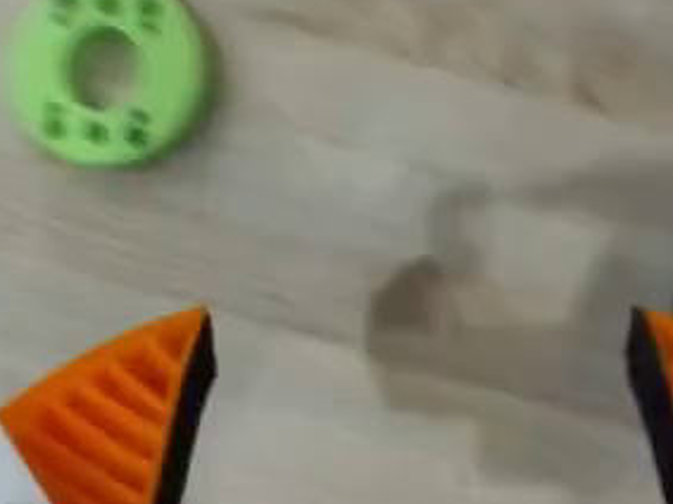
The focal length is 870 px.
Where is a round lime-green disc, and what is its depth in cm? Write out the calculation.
Position in the image: (115, 134)
Opposite edges: (10, 68), (208, 68)
Span in the image = 208 - 10 = 198 px
Actual span ~ 9.1 cm
Distance = focal length * actual span / span in the image = 870 * 9.1 / 198 = 40.0 cm
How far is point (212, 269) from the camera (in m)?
0.413
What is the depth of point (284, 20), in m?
0.404
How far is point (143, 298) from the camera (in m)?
0.417
